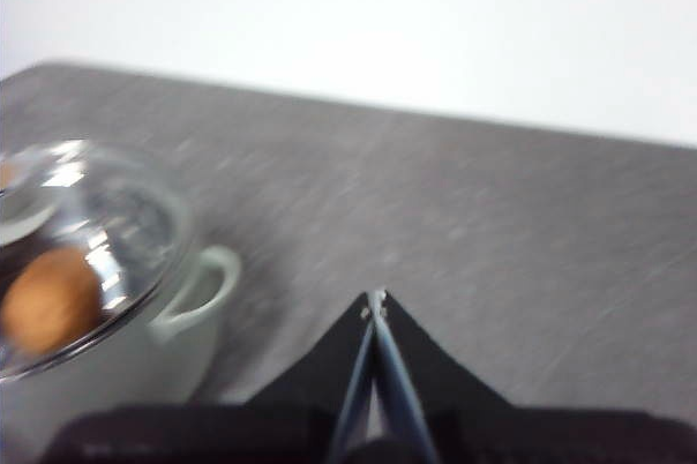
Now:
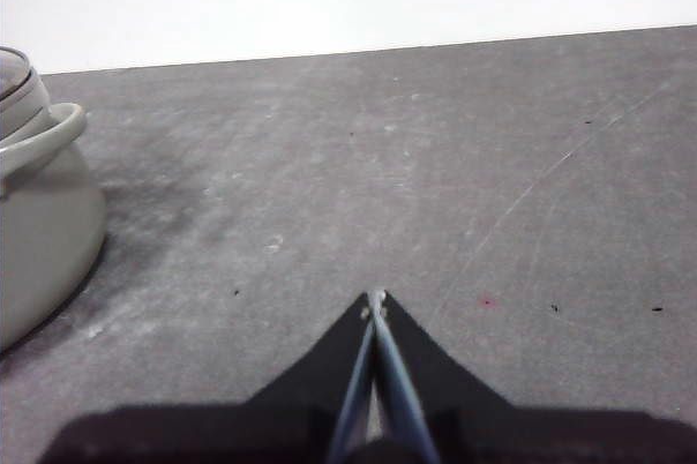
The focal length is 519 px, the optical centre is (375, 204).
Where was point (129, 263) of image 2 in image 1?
[243, 354]
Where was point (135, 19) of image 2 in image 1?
[231, 45]
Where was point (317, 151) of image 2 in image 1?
[397, 248]
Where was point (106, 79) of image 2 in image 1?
[197, 97]
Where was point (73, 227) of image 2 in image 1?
[214, 341]
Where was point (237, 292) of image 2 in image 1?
hidden
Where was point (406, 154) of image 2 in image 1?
[476, 271]
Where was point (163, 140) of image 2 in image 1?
[258, 200]
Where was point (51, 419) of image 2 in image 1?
out of view
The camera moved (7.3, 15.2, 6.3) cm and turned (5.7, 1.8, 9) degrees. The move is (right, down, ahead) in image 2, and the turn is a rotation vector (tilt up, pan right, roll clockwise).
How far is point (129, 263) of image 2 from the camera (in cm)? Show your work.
Match in image 1: (243, 354)
Lens distortion: small
Corrected for the turn = (243, 354) rotated by (-5.7, -1.8, -9) degrees = (251, 434)
Shift in y = 434 - 263 = 171 px
Pixels from centre = 434 - 204 = 230 px
Depth = (focal length * move down - pixels from centre * move ahead) / shift = (519 * 15.2 - 230 * 6.3) / 171 = (7888.8 - 1449) / 171 = 6439.8 / 171 = 37.7 cm
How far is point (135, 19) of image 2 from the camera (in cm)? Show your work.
Match in image 1: (231, 45)
Lens distortion: small
Corrected for the turn = (231, 45) rotated by (-5.7, -1.8, -9) degrees = (198, 124)
Shift in y = 124 - 19 = 105 px
Pixels from centre = 124 - 204 = -80 px
Depth = (focal length * move down - pixels from centre * move ahead) / shift = (519 * 15.2 - (-80) * 6.3) / 105 = (7888.8 - (-504)) / 105 = 8392.8 / 105 = 79.9 cm
